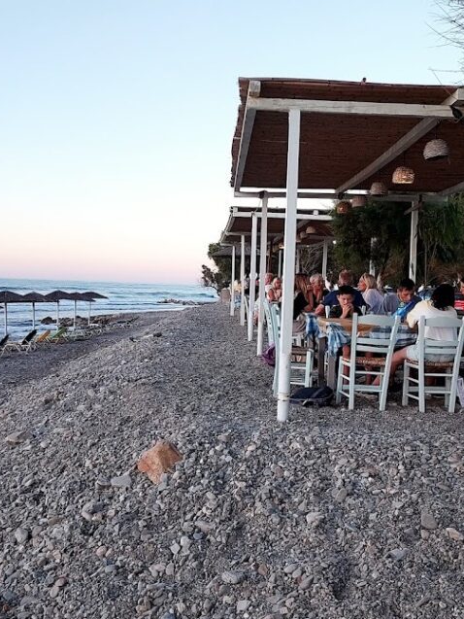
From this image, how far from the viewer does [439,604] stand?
2759 millimetres

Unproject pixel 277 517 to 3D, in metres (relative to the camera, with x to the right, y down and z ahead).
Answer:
(0.24, 1.12, 3.48)

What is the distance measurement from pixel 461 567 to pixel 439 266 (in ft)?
63.6

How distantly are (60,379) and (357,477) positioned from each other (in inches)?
201

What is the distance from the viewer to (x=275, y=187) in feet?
31.9

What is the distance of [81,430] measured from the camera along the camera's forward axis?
196 inches

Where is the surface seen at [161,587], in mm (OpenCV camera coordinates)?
(-330, 1306, 3059)

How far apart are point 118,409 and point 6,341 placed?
15368 mm

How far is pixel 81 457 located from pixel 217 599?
184 centimetres

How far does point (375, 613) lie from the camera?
9.02 feet

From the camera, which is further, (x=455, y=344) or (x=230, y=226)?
(x=230, y=226)

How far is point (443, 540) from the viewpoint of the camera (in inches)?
125

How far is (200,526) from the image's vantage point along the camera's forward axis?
3.48 meters

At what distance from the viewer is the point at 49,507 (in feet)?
12.8

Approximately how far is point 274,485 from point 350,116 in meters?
3.17

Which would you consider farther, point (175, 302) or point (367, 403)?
point (175, 302)

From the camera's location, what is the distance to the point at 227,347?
1112cm

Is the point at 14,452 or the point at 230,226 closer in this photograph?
the point at 14,452

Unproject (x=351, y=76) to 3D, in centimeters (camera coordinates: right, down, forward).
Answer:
(97, -188, 533)

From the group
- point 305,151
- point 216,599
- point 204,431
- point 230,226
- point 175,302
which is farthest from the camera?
point 175,302

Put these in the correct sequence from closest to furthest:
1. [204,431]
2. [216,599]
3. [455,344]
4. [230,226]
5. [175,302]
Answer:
[216,599] < [204,431] < [455,344] < [230,226] < [175,302]

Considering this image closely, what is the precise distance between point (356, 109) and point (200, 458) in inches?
112

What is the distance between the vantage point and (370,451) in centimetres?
409
